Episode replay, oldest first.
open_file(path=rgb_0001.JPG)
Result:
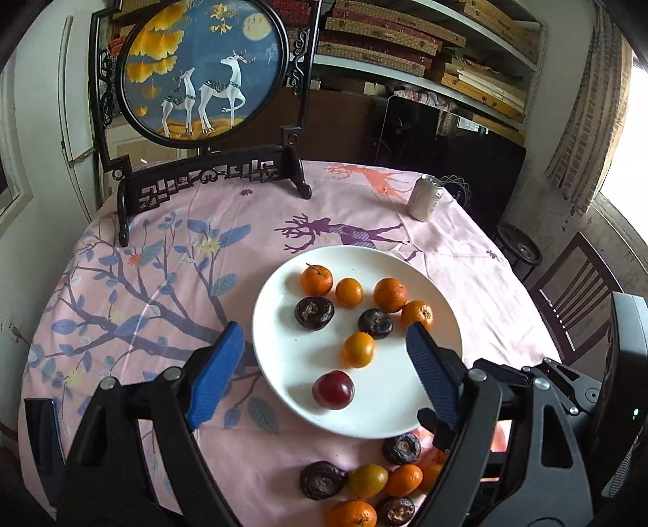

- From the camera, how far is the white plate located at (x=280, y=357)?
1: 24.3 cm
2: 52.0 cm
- 1: 24.3 cm
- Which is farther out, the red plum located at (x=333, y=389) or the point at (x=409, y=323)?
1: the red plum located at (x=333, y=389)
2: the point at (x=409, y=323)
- 2: the point at (x=409, y=323)
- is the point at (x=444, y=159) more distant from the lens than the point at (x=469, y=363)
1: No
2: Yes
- 2: Yes
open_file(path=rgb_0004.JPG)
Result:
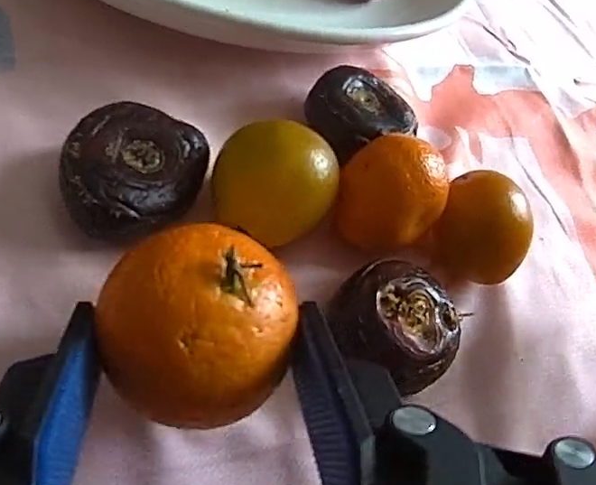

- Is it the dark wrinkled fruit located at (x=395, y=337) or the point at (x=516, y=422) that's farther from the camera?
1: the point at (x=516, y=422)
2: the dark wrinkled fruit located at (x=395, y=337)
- 1: the point at (x=516, y=422)
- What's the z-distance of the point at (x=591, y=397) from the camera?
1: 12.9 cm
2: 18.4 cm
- 2: 18.4 cm
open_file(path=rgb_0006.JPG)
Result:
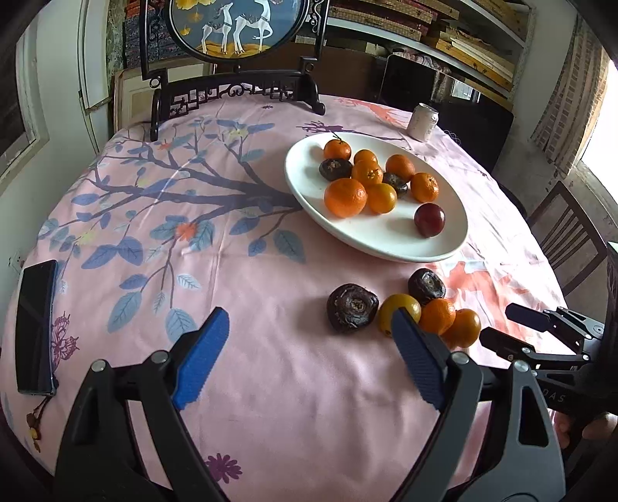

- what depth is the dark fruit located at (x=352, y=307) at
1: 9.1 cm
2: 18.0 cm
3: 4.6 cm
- 2: 18.0 cm
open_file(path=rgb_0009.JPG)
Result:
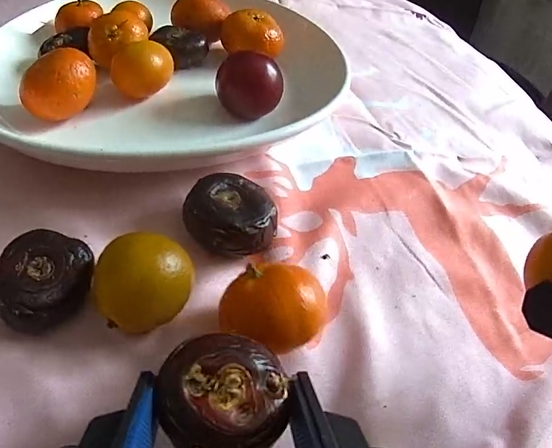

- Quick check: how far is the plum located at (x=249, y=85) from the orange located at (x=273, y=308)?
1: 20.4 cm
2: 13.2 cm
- 2: 13.2 cm
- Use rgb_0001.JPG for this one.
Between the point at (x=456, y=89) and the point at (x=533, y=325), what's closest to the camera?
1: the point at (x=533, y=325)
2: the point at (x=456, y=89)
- 1: the point at (x=533, y=325)
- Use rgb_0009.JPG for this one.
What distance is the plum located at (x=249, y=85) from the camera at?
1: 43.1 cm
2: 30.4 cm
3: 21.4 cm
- 3: 21.4 cm
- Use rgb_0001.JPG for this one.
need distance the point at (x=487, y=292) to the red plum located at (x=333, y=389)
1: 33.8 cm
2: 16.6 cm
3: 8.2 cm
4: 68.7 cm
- 1: 33.8 cm
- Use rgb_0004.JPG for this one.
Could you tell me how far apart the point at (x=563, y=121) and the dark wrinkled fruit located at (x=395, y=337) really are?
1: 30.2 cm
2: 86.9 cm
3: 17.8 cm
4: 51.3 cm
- 3: 17.8 cm
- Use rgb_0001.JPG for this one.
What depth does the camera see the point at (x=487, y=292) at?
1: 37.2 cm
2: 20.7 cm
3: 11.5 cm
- 1: 37.2 cm
